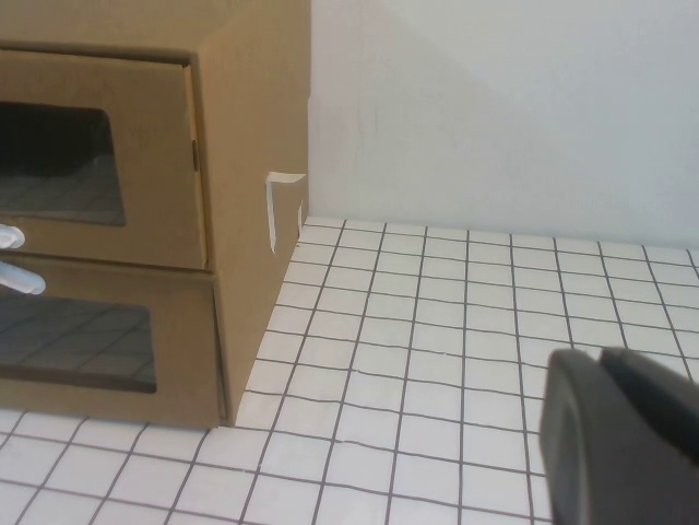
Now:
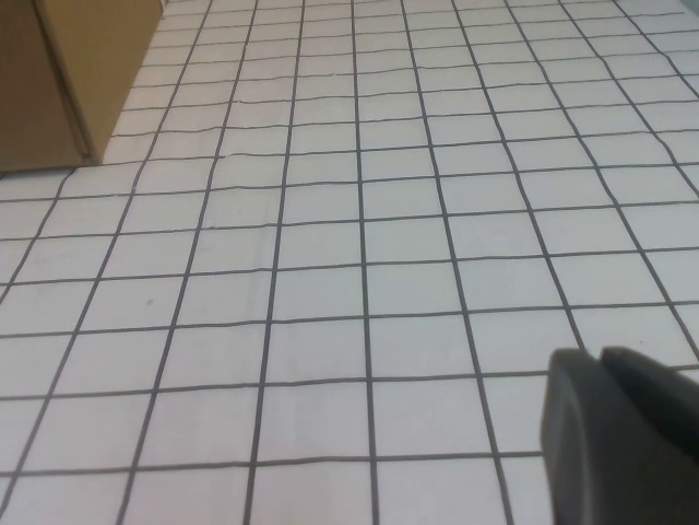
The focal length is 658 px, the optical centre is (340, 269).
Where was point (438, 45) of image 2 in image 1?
[543, 336]
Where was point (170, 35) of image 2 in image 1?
[303, 270]
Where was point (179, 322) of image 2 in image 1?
out of view
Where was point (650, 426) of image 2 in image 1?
on the gripper
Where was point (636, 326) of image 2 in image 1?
out of view
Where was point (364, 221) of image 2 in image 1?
out of view
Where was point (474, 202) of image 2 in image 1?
out of view
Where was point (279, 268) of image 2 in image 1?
out of view
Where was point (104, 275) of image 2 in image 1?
out of view
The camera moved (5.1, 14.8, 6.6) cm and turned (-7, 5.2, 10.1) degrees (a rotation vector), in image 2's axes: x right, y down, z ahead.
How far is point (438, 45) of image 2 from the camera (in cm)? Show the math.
Same point in image 1: (543, 336)
Lens distortion: small
Without the rotation = (543, 336) rotated by (7, -5.2, -10.1) degrees = (480, 225)
Shift in y = 225 - 45 = 180 px
Pixels from centre = 225 - 269 = -44 px
Depth = (focal length × move down - pixels from centre × move ahead) / shift = (658 × 14.8 - (-44) × 6.6) / 180 = (9738.4 - (-290.4)) / 180 = 10028.8 / 180 = 55.7 cm
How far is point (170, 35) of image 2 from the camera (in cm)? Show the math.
Same point in image 1: (303, 270)
Lens distortion: small
Without the rotation = (303, 270) rotated by (7, -5.2, -10.1) degrees = (236, 201)
Shift in y = 201 - 35 = 166 px
Pixels from centre = 201 - 269 = -68 px
Depth = (focal length × move down - pixels from centre × move ahead) / shift = (658 × 14.8 - (-68) × 6.6) / 166 = (9738.4 - (-448.8)) / 166 = 10187.2 / 166 = 61.4 cm
